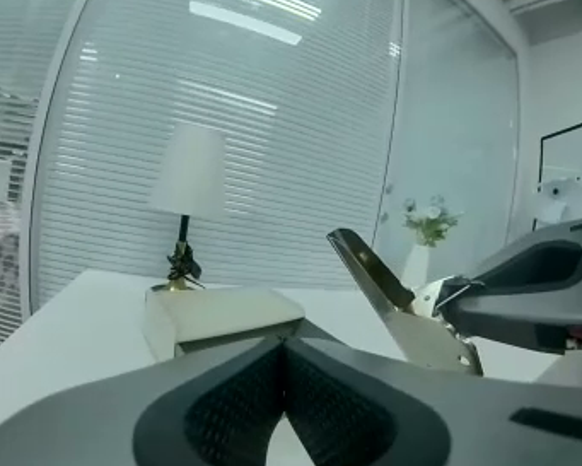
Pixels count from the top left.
1. How far does the camera sit from the point at [128, 275]?
about 644 millimeters
2. How far does the camera sit from the box at [226, 321]?
about 375 millimeters
3. How far does the camera sit from the point at [149, 7]?
about 525 millimeters
4. How far does the camera sit from the point at [497, 210]?
about 1269 millimeters
5. How far does the camera sit from the point at [512, 192]?
about 1329 millimeters
